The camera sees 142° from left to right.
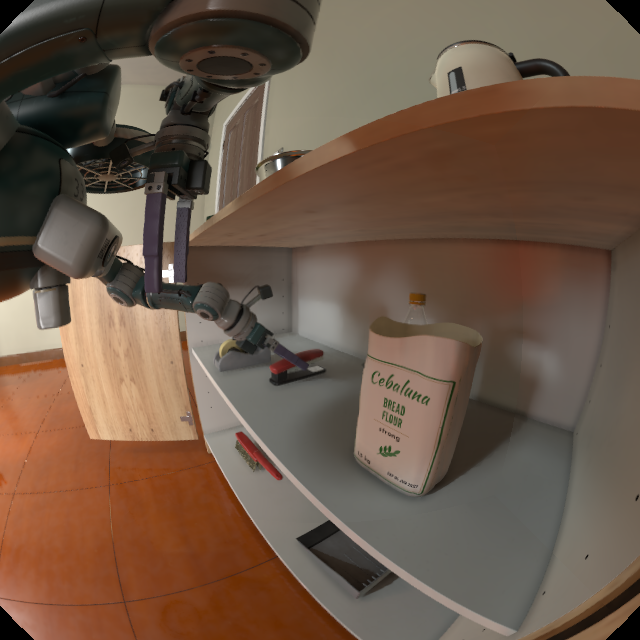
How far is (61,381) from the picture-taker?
1171 millimetres

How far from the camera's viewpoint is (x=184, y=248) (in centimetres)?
29.5

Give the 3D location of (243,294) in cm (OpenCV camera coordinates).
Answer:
(-26.8, -8.9, 87.5)

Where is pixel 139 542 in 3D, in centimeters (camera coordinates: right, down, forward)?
(-51.0, 62.9, 40.3)

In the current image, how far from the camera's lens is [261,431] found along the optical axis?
38.5 cm

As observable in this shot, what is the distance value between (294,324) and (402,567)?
2.945 feet

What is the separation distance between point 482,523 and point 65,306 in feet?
1.750

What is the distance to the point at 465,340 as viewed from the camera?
0.259 m

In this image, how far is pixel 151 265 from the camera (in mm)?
210

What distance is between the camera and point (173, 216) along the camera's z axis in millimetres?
2082

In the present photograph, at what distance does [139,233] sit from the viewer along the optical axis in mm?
1910

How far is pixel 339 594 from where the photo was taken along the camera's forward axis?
0.309 metres

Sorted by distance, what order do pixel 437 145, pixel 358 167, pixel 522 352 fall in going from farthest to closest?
pixel 522 352 → pixel 358 167 → pixel 437 145

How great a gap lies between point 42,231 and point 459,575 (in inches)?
19.79

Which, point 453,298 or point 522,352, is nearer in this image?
point 522,352

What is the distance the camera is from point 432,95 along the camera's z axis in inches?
17.52

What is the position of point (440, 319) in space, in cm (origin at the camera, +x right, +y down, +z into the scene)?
(26.4, -0.1, 52.5)

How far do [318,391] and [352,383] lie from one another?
0.286 ft

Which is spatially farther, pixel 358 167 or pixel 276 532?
pixel 276 532

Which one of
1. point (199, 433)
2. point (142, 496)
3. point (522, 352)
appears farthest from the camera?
point (199, 433)

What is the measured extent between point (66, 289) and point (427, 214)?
46.0 centimetres

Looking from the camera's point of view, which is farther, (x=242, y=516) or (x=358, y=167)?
(x=242, y=516)

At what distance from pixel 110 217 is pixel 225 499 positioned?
96.49 inches
